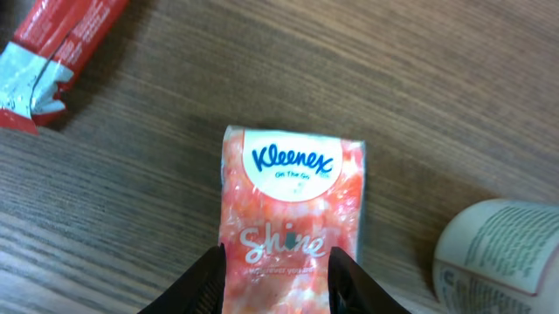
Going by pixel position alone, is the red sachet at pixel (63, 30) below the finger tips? No.
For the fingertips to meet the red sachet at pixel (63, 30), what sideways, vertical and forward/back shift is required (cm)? Left 8.2cm, up 7.0cm, forward 4.6cm.
